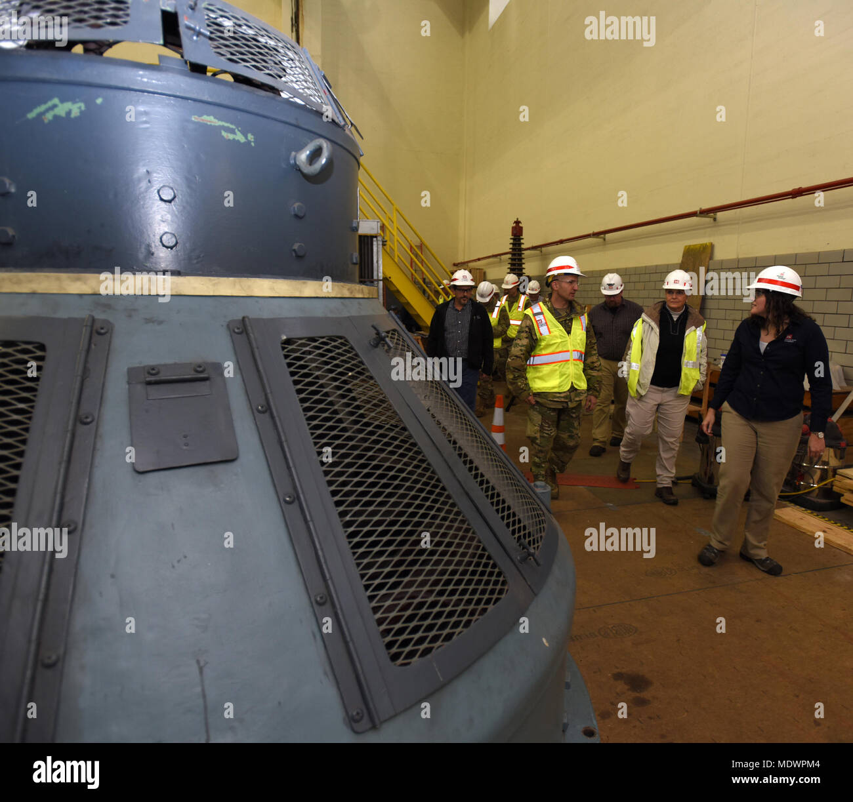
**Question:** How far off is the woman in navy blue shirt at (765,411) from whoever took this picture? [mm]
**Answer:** 3899 mm

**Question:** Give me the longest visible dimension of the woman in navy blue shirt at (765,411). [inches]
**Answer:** 66.2 in

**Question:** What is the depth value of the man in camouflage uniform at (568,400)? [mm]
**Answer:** 4878 mm

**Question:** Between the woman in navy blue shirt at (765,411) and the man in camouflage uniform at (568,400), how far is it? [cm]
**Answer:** 134.4 cm

